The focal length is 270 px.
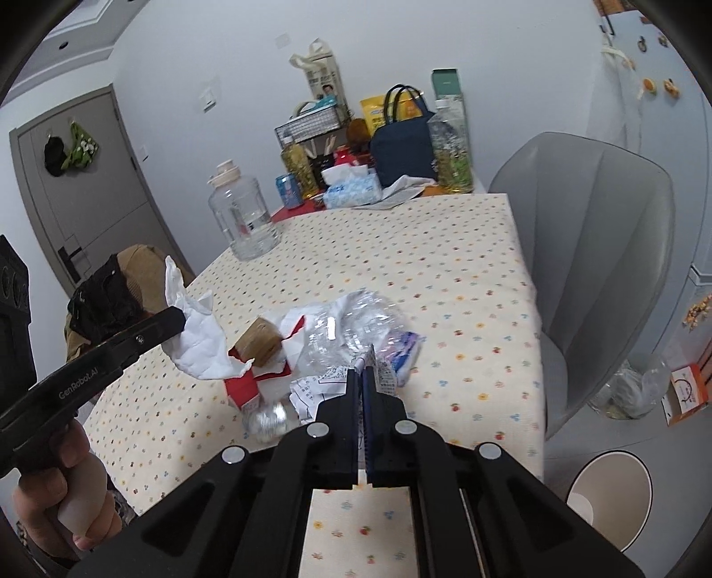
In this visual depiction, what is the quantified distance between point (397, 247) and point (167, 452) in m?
0.45

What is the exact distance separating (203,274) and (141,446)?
46.3 cm

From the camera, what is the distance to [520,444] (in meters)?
0.16

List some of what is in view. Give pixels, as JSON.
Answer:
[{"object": "bin", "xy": [609, 494]}, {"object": "printed receipt", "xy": [321, 386]}]

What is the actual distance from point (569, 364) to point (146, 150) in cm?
225.4

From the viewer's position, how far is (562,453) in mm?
588

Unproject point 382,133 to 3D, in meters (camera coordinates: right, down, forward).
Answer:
(0.070, -0.459, 0.627)

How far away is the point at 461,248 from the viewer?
1.292ft

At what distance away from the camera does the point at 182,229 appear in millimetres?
1534

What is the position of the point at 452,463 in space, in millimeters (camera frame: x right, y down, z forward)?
(26, 42, 60)

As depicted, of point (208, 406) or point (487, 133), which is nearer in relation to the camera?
point (208, 406)

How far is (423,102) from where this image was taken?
60.9cm

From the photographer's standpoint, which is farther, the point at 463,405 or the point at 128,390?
the point at 128,390

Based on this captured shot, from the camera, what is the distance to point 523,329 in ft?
0.81

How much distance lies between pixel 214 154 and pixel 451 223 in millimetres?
1278

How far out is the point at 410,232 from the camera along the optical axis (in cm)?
46.9

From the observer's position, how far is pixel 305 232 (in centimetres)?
61.3

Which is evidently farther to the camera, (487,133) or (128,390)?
(487,133)
